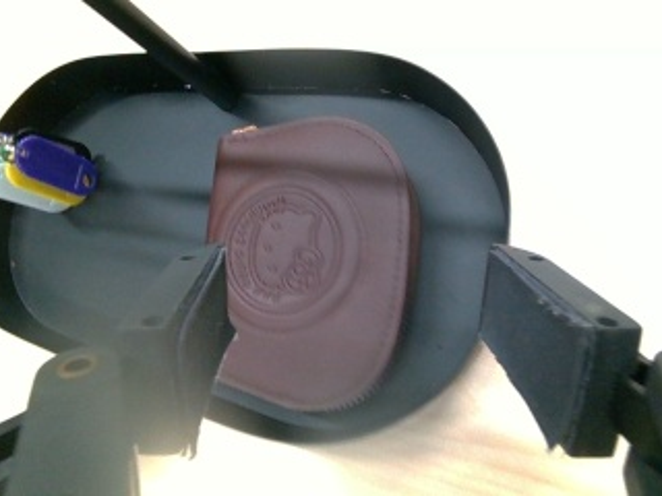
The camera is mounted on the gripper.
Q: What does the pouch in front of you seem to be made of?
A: It seems to be made of leather or a leather-like material.
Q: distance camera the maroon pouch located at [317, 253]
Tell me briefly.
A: Estimated at 0.166 m.
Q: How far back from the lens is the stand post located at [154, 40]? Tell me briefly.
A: Estimated at 0.183 m.
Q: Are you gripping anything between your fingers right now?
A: No, my fingers are open and not gripping anything.
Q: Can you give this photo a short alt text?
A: A robot gripper hovers over a dark tray containing a brown pouch with an embossed cartoon design, with colourful tags off to one side.
